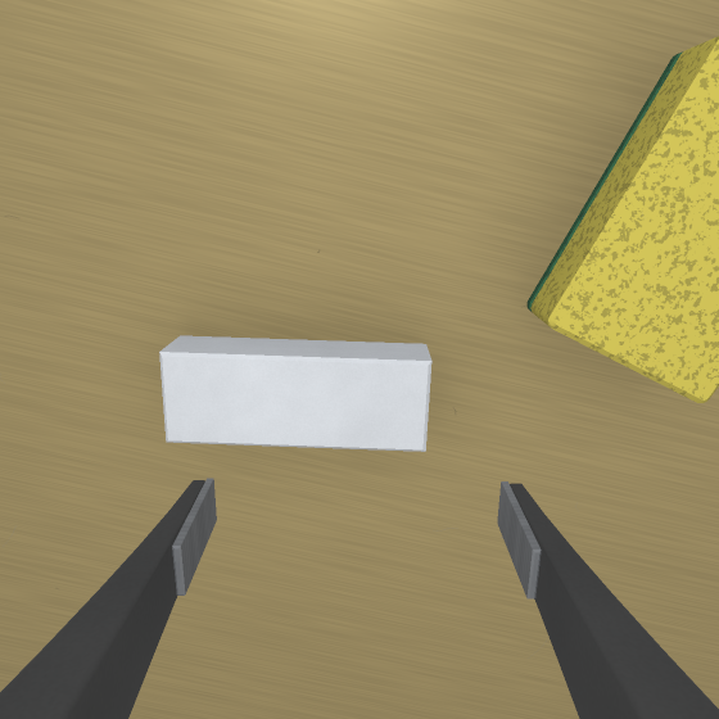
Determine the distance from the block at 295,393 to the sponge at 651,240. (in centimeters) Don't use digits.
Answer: fourteen centimetres
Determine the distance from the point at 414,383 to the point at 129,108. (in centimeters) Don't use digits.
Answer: fifteen centimetres
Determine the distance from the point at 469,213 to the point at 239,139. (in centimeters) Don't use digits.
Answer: ten centimetres
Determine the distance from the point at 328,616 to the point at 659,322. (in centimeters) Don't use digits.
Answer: twenty-one centimetres
